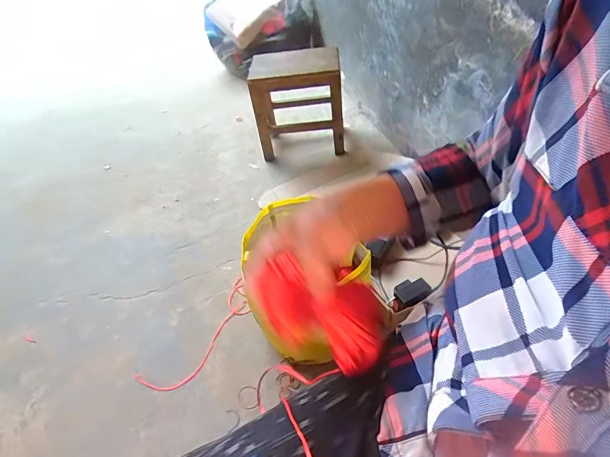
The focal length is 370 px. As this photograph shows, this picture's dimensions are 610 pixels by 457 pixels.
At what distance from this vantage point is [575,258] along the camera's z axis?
0.21 m

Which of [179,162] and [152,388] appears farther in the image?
[179,162]

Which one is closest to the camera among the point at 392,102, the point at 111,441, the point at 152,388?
the point at 111,441

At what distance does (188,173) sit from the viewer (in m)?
1.20

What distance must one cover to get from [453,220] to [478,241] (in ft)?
0.44

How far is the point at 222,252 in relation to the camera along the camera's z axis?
3.267 ft

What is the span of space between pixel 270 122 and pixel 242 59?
48.4 cm

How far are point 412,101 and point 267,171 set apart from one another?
48.1cm

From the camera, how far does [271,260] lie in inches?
12.52

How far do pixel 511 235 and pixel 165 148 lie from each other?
127.8cm

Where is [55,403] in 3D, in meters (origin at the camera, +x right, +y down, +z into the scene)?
(-0.509, 0.358, 0.748)

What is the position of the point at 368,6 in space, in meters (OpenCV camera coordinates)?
(0.188, -0.660, 1.090)

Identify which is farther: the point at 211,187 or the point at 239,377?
the point at 211,187

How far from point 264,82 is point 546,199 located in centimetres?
90.8

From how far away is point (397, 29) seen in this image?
979mm

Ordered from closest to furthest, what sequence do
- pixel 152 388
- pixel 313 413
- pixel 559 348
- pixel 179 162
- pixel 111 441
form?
pixel 559 348 < pixel 313 413 < pixel 111 441 < pixel 152 388 < pixel 179 162

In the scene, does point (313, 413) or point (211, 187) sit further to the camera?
point (211, 187)

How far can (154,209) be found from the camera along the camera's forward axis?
112.9 cm

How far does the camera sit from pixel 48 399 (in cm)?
75.7

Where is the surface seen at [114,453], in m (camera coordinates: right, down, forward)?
(-0.347, 0.410, 0.669)

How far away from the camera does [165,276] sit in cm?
97.6

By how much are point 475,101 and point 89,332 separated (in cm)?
101.6

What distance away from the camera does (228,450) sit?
31.1 centimetres
